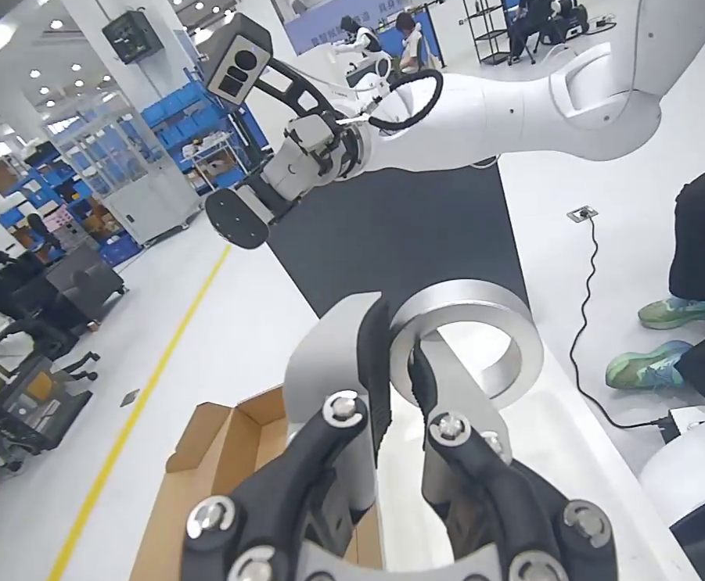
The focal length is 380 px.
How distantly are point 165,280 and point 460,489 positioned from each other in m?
4.92

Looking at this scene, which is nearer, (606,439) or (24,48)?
(606,439)

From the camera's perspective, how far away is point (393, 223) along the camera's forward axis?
1.16m

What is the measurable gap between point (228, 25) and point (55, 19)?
26.265ft

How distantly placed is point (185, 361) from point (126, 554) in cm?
130.3

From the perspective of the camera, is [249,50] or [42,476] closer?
[249,50]

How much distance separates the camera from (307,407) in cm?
9.5

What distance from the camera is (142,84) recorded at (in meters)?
5.81

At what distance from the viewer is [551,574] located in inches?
2.03

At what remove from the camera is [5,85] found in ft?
21.14

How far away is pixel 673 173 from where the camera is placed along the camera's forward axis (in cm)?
190.4

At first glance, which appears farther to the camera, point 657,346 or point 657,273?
point 657,273

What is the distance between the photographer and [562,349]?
129.7cm

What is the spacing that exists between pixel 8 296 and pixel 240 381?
262.5 cm

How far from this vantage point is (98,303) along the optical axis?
428.4cm

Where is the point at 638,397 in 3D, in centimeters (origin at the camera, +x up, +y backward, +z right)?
(-32.3, -101.4, 87.9)

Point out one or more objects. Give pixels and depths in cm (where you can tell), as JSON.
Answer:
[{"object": "pillar", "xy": [91, 16], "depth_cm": 525.4}, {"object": "metal ring", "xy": [456, 301]}]

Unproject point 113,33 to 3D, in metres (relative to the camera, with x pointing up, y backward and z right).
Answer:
(3.364, -5.343, -3.123)
